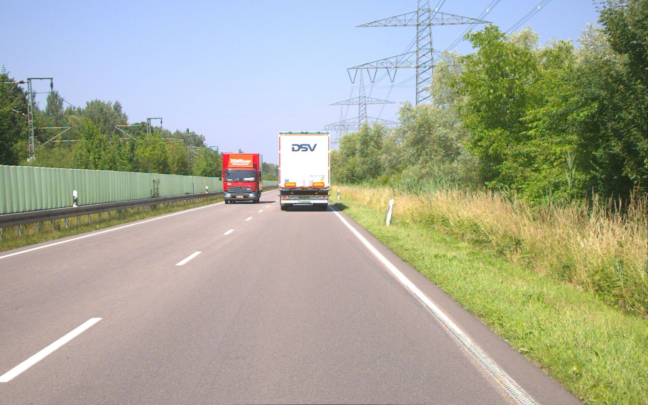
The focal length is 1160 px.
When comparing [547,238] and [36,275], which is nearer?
[36,275]

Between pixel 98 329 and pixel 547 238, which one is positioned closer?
pixel 98 329

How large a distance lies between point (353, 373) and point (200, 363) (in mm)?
1399

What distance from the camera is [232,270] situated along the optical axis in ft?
65.0

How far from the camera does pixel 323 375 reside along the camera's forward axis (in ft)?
29.8

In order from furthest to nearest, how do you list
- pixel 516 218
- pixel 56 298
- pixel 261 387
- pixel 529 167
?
pixel 529 167 > pixel 516 218 > pixel 56 298 > pixel 261 387

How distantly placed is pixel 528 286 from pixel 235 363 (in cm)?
704

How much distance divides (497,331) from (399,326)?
3.41 feet

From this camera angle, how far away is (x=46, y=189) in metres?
32.6

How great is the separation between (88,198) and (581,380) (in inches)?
1154

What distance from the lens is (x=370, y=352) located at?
412 inches

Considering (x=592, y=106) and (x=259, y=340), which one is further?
(x=592, y=106)

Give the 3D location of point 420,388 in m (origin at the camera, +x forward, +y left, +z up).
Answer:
(8.65, -0.74, -1.42)

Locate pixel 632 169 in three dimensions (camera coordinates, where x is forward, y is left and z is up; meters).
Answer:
(25.31, -6.81, 0.63)

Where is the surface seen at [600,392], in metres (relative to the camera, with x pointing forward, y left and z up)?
(8.21, -1.98, -1.37)

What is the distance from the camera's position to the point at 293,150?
56.7 m

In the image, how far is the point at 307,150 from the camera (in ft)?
186

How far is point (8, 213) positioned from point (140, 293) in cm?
1386

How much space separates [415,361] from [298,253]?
14417 millimetres

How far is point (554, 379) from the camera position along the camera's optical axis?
907 centimetres

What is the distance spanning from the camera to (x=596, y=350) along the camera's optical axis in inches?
387

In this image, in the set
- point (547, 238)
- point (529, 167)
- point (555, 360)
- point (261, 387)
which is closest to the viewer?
point (261, 387)

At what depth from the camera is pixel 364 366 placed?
9.71 metres
